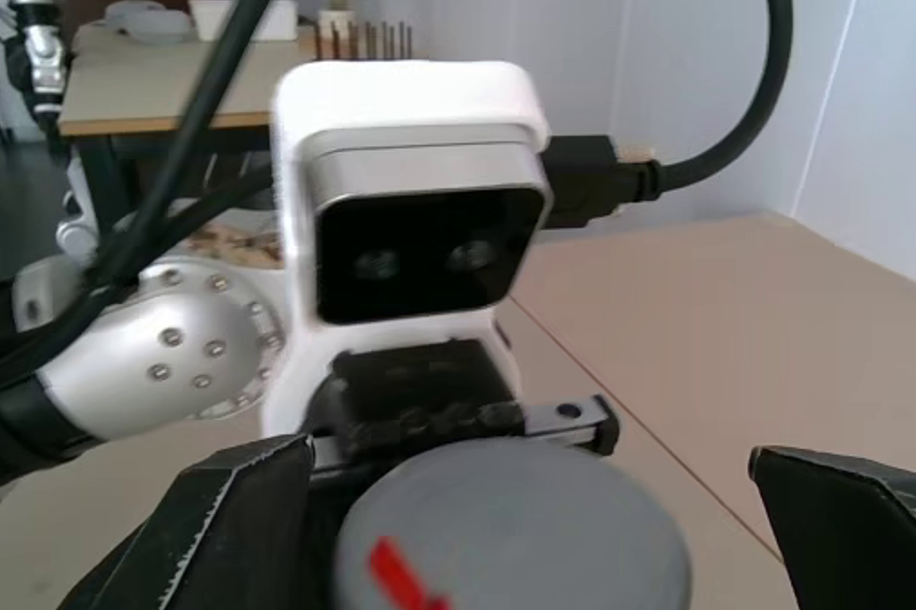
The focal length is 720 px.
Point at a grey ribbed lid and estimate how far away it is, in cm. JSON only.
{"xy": [516, 581], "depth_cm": 9.0}
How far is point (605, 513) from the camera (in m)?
0.101
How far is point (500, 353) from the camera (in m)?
0.162
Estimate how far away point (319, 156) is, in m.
0.114
